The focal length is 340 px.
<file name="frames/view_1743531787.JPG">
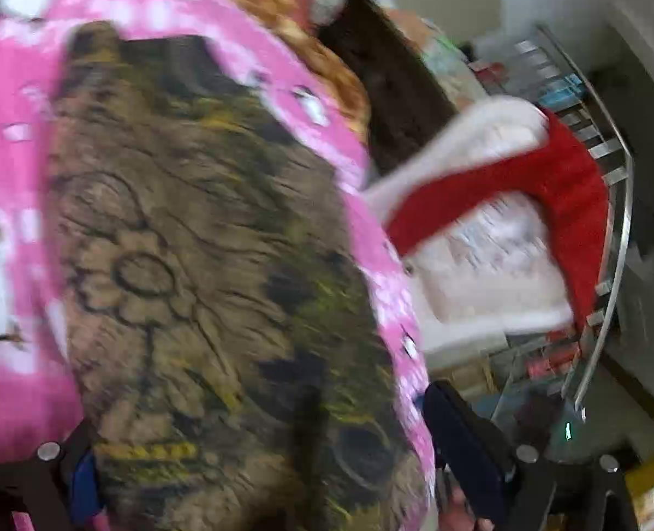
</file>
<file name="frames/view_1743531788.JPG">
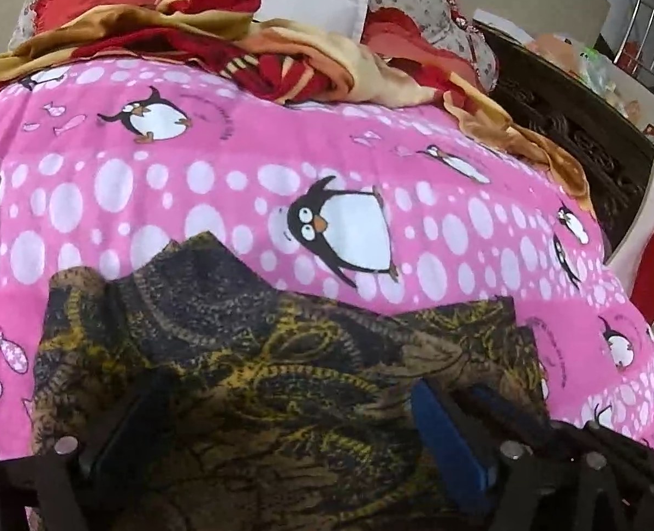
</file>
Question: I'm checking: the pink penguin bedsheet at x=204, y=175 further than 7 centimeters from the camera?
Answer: Yes.

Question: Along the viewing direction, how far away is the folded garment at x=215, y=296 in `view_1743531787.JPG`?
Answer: About 11.4 centimeters.

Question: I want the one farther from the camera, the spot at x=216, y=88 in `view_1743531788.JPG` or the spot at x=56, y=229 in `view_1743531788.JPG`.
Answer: The spot at x=216, y=88 in `view_1743531788.JPG`.

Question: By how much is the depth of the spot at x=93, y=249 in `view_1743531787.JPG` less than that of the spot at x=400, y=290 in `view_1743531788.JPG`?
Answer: 7.6 centimeters.

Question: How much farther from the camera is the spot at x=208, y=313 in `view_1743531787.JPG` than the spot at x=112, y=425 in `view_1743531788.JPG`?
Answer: 4.3 centimeters.

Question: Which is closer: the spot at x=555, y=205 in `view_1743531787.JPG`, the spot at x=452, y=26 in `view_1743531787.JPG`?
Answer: The spot at x=555, y=205 in `view_1743531787.JPG`.

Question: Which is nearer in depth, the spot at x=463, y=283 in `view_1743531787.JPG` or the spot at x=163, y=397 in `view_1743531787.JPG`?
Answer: The spot at x=163, y=397 in `view_1743531787.JPG`.

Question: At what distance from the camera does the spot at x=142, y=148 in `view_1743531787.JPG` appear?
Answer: About 10.5 centimeters.

